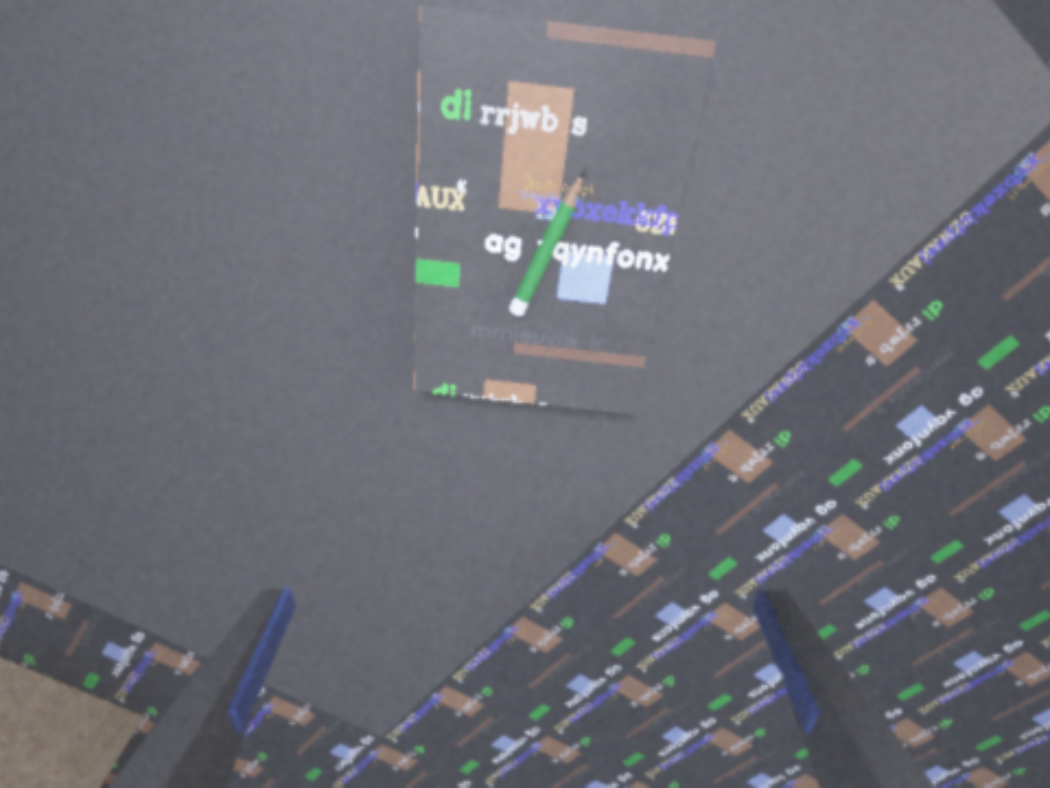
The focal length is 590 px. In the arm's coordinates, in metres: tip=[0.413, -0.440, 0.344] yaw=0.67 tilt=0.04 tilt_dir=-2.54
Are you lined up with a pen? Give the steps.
Pen: at (545, 248)
Going straight down, the gripper lands at: (541, 250)
Gap right in the image ≈ 0.002 m
Gap up in the image ≈ 0.001 m
Image right, in the arm's axes = (cos(yaw), sin(yaw)) = (cos(0.67), sin(0.67)) = (0.784, 0.621)
Image up, in the arm's axes = (-sin(yaw), cos(yaw)) = (-0.621, 0.784)
Move = gap right * image right + gap up * image up = 0.002 * (0.784, 0.621) + 0.001 * (-0.621, 0.784) = (0.001, 0.002) m
Target = tip + move = (0.413, -0.440) + (0.001, 0.002) = (0.414, -0.438) m
Distance to move = sqrt(0.001^2 + 0.002^2) = 0.002 m
Lined up (within 0.02 m)? 0.002 < 0.02, so yes
